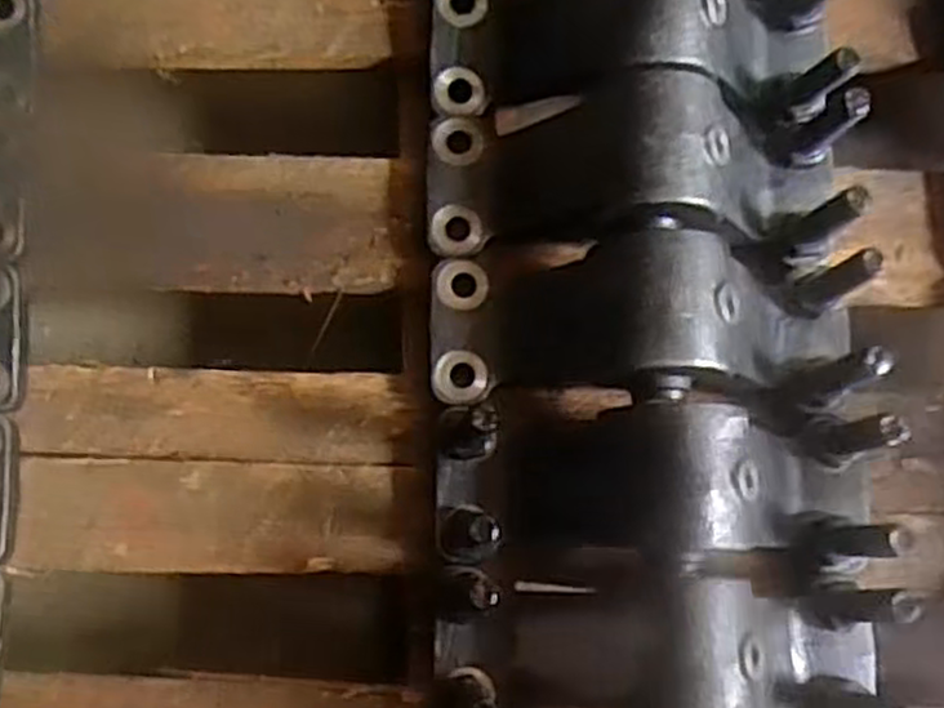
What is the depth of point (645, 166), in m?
0.462
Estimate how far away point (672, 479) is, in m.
0.442
